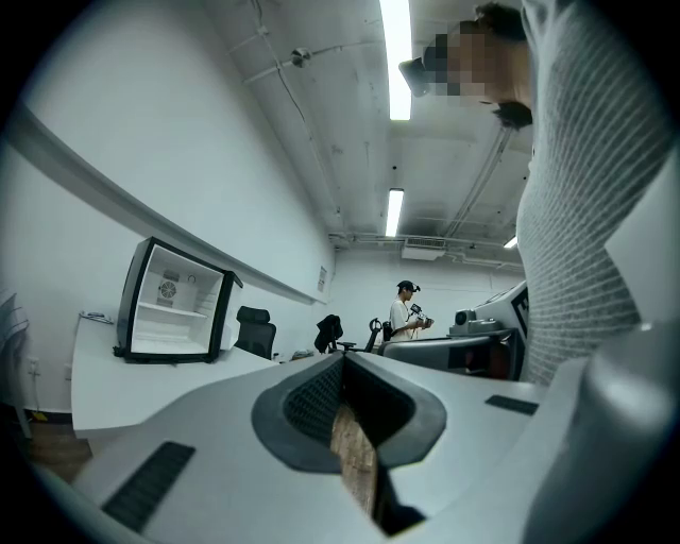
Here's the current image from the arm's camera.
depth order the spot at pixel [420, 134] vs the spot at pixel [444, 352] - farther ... spot at pixel [420, 134]
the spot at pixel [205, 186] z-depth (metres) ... 1.03
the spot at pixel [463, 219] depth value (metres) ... 2.89
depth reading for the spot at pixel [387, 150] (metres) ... 1.99
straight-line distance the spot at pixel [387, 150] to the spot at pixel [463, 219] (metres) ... 2.27
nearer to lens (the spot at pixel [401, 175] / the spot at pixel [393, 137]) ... spot at pixel [393, 137]
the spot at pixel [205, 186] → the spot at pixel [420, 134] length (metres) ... 2.62
